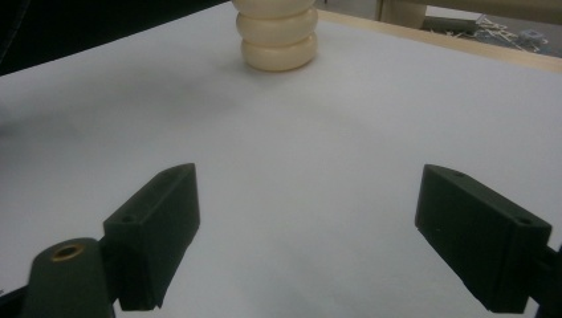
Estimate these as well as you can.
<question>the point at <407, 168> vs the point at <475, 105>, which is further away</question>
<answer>point at <475, 105></answer>
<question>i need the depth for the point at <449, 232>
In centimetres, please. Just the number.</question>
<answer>8.5</answer>
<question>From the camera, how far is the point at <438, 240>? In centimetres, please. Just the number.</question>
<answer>9.1</answer>
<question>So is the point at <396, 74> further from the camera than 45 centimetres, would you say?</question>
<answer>no</answer>
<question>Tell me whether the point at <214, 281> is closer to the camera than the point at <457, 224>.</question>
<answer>no</answer>
